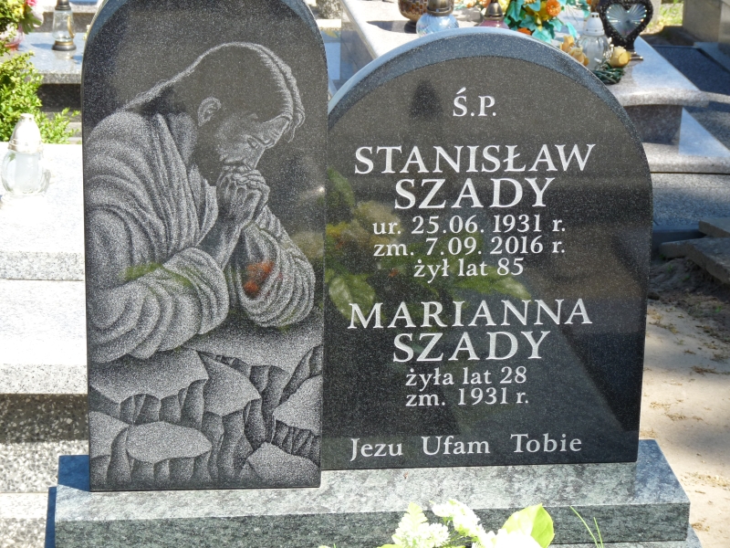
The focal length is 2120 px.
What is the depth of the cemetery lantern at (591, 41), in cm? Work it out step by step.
Edge pixels: (587, 18), (602, 64)
True size ≈ 13.2 cm
Size in the image = √((602 - 587)² + (64 - 18)²) = 48 px
Distance = focal length × true size / size in the image = 2120 × 13.2 / 48 = 583.0 cm
